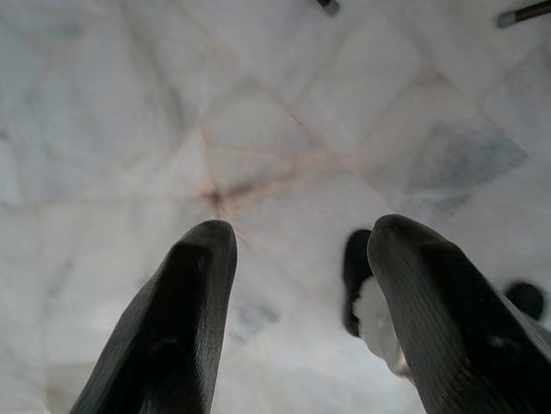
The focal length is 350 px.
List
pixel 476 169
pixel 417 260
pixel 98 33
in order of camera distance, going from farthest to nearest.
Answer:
pixel 98 33 > pixel 476 169 > pixel 417 260

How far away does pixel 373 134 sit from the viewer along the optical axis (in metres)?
0.656

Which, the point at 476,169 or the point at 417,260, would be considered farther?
the point at 476,169

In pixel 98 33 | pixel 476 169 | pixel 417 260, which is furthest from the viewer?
pixel 98 33

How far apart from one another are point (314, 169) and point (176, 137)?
280mm

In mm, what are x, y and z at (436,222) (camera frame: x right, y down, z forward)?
(294, 22, 647)

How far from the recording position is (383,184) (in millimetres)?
652

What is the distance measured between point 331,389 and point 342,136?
0.482 meters

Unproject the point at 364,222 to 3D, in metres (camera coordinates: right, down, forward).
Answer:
(0.159, 0.021, 0.654)

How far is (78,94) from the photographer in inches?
31.63

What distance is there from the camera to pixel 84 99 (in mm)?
794

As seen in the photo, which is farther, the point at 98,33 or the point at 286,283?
the point at 98,33

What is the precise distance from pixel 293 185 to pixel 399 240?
1.908 feet

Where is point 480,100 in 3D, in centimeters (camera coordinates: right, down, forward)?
(38.1, -21.1, 65.0)

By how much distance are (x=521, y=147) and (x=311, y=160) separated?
0.393m

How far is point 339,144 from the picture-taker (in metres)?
0.659

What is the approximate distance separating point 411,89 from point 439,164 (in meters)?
0.153

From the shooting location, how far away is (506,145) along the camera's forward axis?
2.110 ft

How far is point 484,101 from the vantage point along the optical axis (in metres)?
0.650

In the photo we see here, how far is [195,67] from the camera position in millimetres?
687

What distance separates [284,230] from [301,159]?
0.139 meters

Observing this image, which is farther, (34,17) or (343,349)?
(34,17)

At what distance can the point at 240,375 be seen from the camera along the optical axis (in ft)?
2.195
